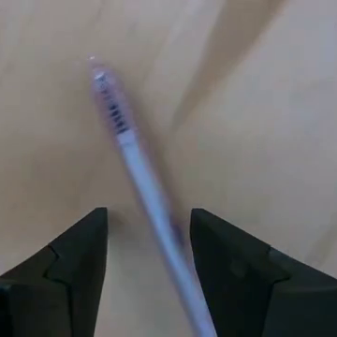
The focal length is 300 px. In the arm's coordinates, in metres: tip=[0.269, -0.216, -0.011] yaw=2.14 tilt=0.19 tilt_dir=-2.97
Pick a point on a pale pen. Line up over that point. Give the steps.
Pale pen: at (139, 173)
Where the gripper would land: (153, 221)
Offset right in the picture ≈ -0.005 m
Offset up in the picture ≈ 0.018 m
Picture right, in the arm's axes = (cos(yaw), sin(yaw)) = (cos(2.14), sin(2.14)) = (-0.539, 0.842)
Picture up, in the arm's axes = (-sin(yaw), cos(yaw)) = (-0.842, -0.539)
Move = offset right × picture right + offset up × picture up = -0.005 × (-0.539, 0.842) + 0.018 × (-0.842, -0.539) = (-0.012, -0.014) m
Target = tip + move = (0.269, -0.216) + (-0.012, -0.014) = (0.257, -0.230) m
Distance to move = √((-0.012)² + (-0.014)²) = 0.018 m
Already lined up (within 0.02 m)? 0.018 < 0.02, so yes
